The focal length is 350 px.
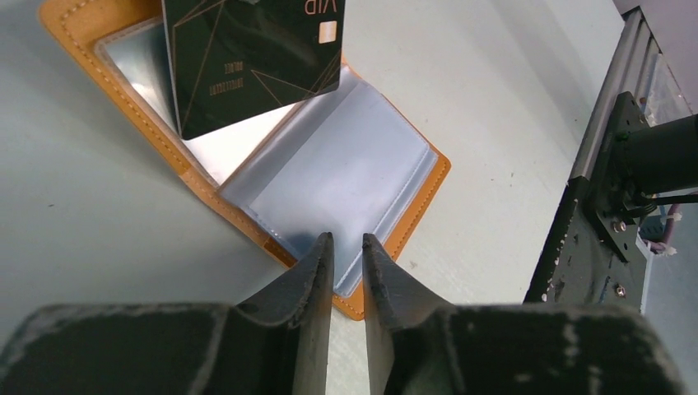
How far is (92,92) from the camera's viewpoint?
0.12 m

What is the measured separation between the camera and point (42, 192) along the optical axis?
0.365ft

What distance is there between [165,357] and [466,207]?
20.8 cm

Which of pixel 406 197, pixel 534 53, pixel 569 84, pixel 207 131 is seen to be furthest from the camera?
pixel 569 84

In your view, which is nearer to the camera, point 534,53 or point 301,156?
point 301,156

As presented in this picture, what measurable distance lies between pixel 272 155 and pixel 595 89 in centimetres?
37.3

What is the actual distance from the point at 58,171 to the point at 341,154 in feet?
0.34

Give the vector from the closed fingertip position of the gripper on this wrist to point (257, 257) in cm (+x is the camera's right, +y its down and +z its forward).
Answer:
(-3.7, 0.6, -0.6)

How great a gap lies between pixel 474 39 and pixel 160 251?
251mm

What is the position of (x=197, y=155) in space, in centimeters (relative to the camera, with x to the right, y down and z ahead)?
(-5.8, -1.6, 13.3)

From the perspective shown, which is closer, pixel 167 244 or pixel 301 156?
pixel 167 244

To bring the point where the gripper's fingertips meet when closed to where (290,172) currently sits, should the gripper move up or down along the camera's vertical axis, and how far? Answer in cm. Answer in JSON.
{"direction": "up", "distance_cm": 2.9}

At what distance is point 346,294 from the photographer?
15.5 centimetres

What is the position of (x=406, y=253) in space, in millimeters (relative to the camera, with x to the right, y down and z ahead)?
(29, 29, 187)

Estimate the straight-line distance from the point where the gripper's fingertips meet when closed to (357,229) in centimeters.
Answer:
1.4

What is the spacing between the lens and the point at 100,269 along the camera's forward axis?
0.379ft

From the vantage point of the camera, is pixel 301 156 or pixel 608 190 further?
pixel 608 190

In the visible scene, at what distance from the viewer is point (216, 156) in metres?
0.14

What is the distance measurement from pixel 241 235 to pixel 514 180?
199 mm

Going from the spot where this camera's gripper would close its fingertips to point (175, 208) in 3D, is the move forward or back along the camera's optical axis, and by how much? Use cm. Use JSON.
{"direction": "back", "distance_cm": 1.8}

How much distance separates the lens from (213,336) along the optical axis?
0.104 feet

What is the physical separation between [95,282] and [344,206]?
0.313 feet

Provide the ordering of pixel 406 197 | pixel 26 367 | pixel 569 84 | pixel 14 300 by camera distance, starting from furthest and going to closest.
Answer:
pixel 569 84, pixel 406 197, pixel 14 300, pixel 26 367

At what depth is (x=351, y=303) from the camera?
15.9 cm

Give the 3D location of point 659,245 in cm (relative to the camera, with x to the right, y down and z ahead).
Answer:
(32.0, 4.8, 36.2)

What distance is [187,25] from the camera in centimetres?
10.9

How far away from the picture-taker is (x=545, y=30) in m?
0.33
